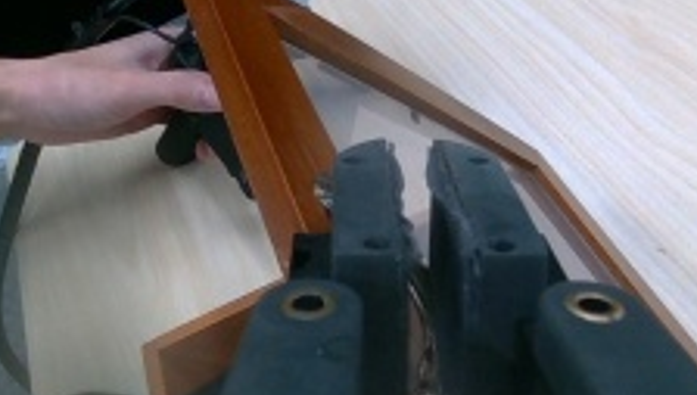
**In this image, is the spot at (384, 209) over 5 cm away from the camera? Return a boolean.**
True

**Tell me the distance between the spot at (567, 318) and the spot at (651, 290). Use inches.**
The distance is about 10.9 in.

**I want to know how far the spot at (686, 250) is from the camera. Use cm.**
Roughly 32.9 cm from the viewpoint.

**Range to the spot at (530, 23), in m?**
Estimated at 0.451 m.

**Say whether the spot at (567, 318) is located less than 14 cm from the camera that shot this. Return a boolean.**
True

